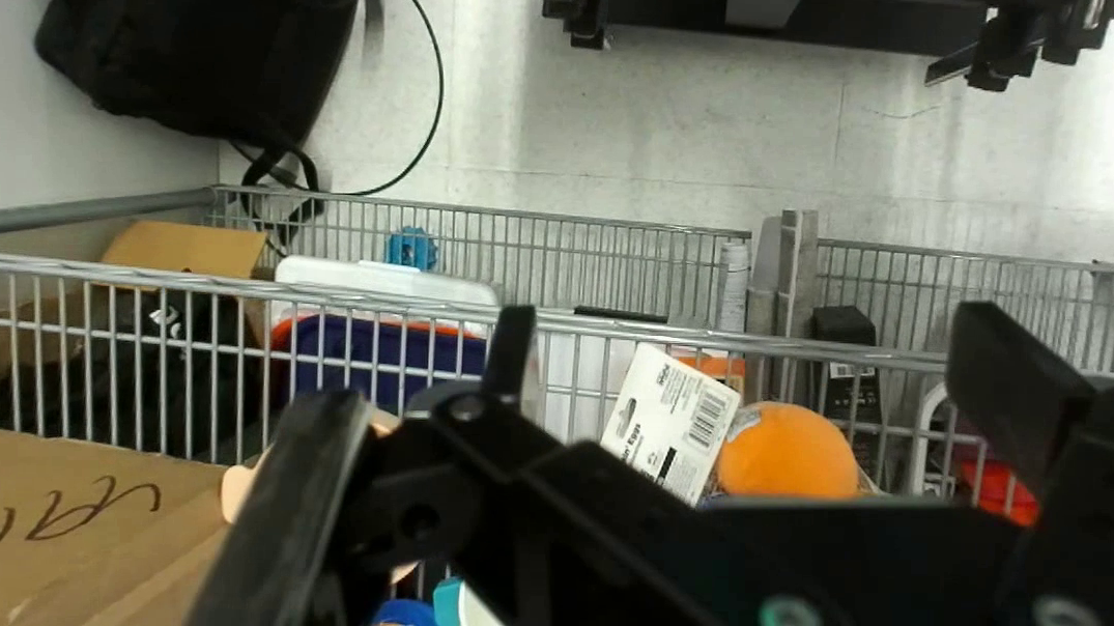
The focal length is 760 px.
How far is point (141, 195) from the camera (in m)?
1.08
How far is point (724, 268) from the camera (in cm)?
102.2
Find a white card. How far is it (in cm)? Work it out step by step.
Pixel: (675, 411)
Opposite edges: (616, 401), (720, 446)
Apparent size = sqrt((720 - 616)^2 + (446 - 401)^2) = 113 px
True size: about 7.5 cm
Depth = focal length * true size / apparent size = 760 * 7.5 / 113 = 50.4 cm
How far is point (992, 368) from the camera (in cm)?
14.3
